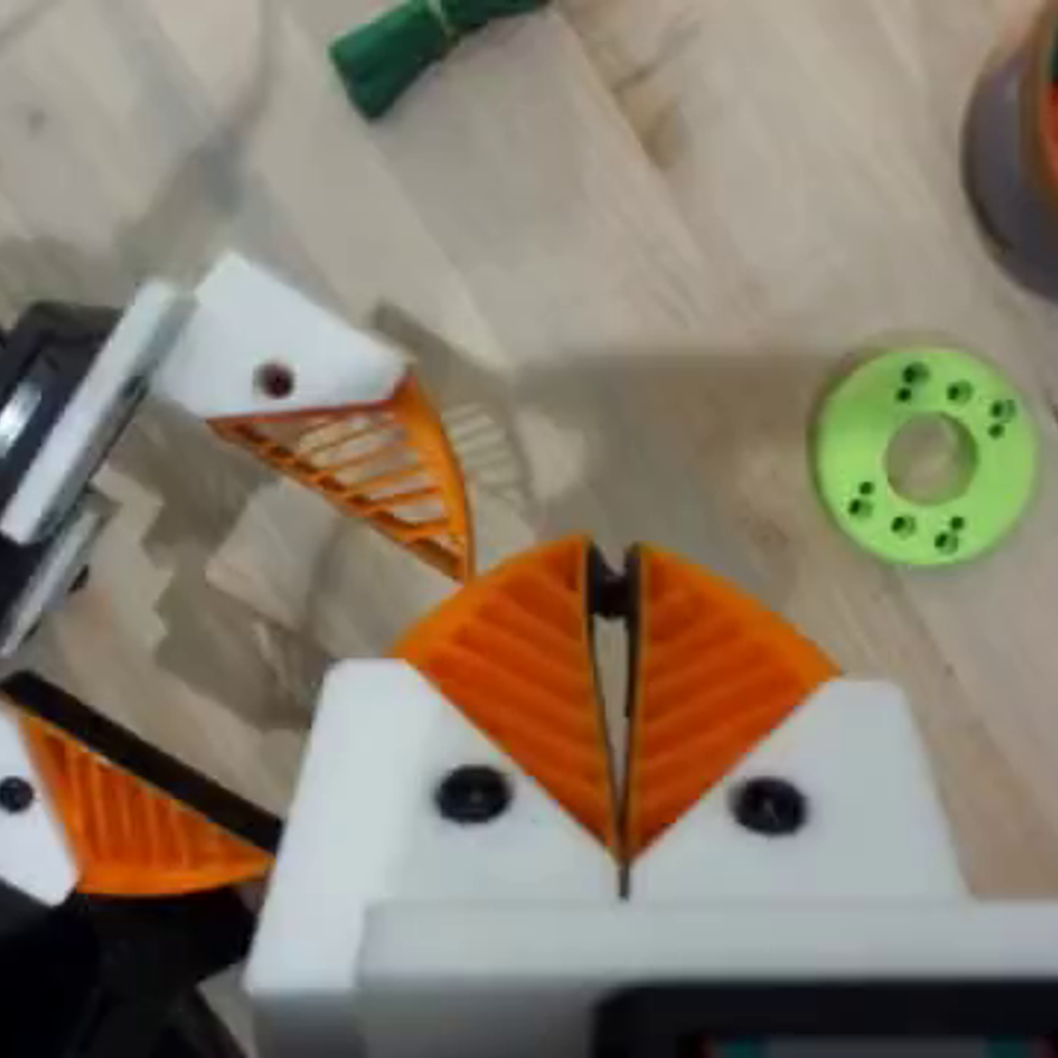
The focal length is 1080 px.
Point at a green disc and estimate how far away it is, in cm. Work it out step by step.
Location: (924, 386)
Edge pixels: (812, 456), (1035, 456)
Size in the image = 1035 − 812 = 223 px
Physical size ≈ 8.9 cm
Distance from the camera = focal length × physical size ÷ size in the image = 1080 × 8.9 ÷ 223 = 43.1 cm
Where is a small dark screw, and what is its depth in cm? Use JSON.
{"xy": [474, 792], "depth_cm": 14.3}
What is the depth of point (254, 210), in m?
0.431
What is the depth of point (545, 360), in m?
0.441
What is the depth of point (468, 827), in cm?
13.8
